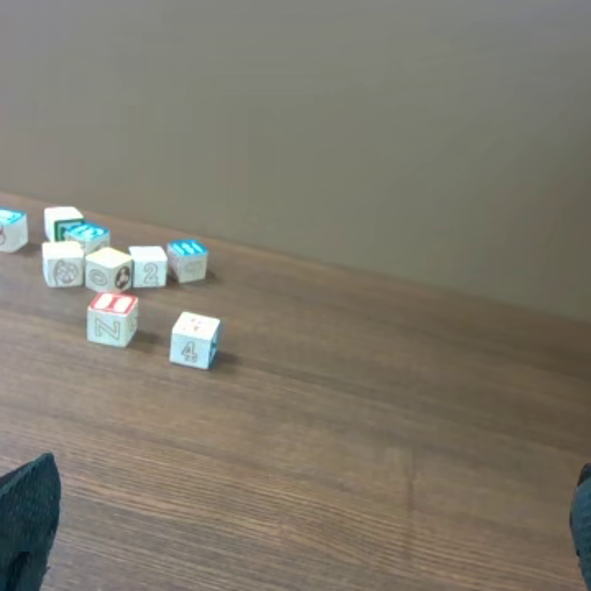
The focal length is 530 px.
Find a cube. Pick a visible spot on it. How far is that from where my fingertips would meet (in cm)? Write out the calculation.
Where the fingertips would meet: at (315, 489), depth ~ 9.5 cm
Cube: at (196, 330), depth ~ 39.8 cm
Forward = object depth - fingertip depth = 39.8 - 9.5 = 30.3 cm
Right of the fingertips ~ -9.0 cm
Down from the fingertips ~ -0.7 cm
Distance = sqrt(forward**2 + right**2 + down**2) = sqrt(30.3**2 + (-9.0)**2 + (-0.7)**2) = 31.6 cm
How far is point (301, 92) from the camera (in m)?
0.554
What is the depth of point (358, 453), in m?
0.359
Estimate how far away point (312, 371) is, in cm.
43.4
